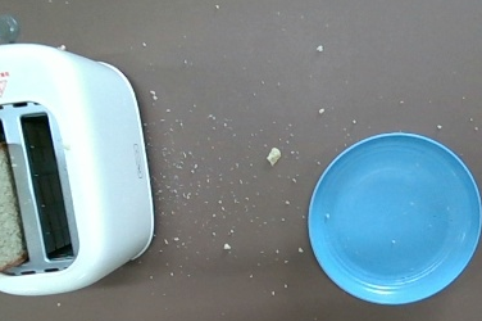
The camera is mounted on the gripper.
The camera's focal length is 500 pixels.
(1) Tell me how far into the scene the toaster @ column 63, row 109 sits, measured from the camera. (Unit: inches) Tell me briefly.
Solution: Roughly 16.5 inches from the viewpoint.
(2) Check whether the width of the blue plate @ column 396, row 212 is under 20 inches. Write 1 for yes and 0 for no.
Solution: 1
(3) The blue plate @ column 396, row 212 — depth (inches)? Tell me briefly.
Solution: Roughly 22.8 inches from the viewpoint.
